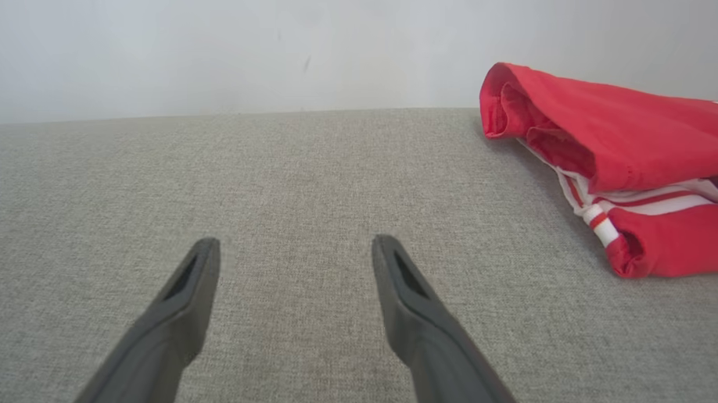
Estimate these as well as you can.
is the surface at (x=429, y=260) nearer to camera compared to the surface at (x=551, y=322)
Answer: No
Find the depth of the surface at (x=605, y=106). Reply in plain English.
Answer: In camera coordinates, the surface at (x=605, y=106) has a depth of 23.6 centimeters.
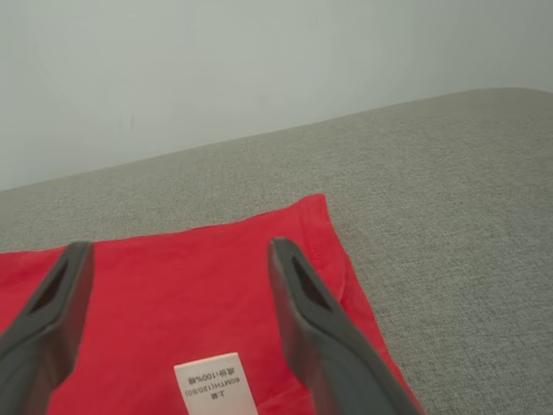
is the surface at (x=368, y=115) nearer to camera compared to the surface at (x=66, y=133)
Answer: Yes
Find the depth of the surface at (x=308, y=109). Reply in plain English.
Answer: In camera coordinates, the surface at (x=308, y=109) has a depth of 61.6 centimeters.
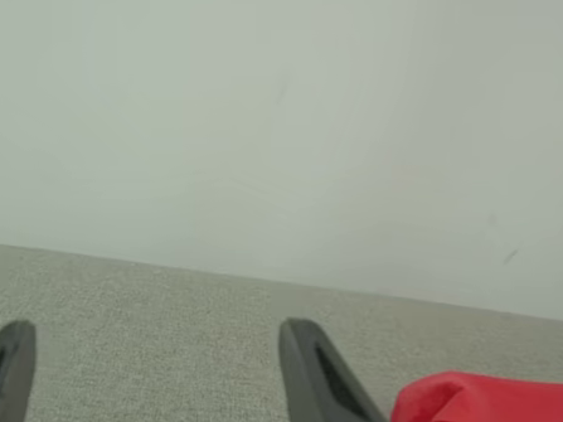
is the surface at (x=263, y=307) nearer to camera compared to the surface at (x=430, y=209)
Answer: Yes
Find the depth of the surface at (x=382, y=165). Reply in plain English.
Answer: In camera coordinates, the surface at (x=382, y=165) has a depth of 63.5 centimeters.
